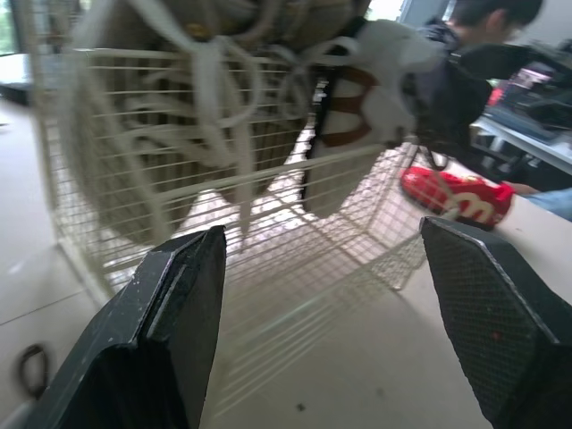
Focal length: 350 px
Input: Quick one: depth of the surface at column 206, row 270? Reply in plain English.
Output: 7.9 cm, roughly.
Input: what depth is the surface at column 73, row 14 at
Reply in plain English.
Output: The surface at column 73, row 14 sits about 16.6 cm away.
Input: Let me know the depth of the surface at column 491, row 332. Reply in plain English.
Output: 6.8 cm.
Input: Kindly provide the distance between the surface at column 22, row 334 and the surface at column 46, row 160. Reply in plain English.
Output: Best guess: 11.5 cm.
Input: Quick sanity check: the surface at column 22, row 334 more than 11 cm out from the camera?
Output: Yes
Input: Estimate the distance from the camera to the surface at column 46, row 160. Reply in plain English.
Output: Maybe 24.2 cm.
